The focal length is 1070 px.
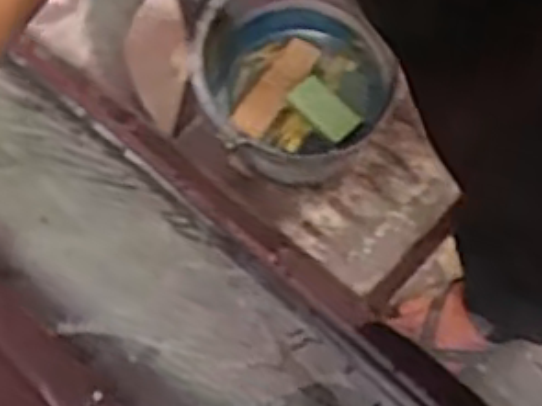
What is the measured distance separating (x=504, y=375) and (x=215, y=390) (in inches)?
36.09

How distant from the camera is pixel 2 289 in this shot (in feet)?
1.529

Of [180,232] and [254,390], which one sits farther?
[180,232]

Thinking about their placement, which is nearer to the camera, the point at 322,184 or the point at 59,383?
the point at 59,383

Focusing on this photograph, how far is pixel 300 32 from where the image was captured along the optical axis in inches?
59.10

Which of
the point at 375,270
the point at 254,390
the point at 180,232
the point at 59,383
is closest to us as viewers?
the point at 59,383

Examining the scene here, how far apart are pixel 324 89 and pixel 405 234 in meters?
0.233

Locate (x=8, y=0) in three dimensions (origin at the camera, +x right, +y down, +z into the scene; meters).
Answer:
(-0.093, -0.072, 0.387)

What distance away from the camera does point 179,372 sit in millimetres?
545

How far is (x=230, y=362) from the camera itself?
591 mm

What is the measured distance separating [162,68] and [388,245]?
2.092ft

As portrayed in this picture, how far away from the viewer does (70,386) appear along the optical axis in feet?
1.416

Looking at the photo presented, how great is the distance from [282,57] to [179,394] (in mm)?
1018

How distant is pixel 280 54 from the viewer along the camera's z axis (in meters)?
1.503

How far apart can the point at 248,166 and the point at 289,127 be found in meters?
0.090

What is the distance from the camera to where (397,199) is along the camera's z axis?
1.528 metres

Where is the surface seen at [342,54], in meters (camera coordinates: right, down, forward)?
(0.100, -0.208, 1.489)

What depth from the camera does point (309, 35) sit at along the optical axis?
59.54 inches

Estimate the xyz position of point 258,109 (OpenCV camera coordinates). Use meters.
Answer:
(-0.017, -0.128, 1.471)

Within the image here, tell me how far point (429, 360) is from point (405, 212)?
0.619 meters

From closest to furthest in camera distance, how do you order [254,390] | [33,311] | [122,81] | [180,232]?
[33,311]
[254,390]
[180,232]
[122,81]

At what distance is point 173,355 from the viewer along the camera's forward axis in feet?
1.804

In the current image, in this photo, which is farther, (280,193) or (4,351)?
(280,193)
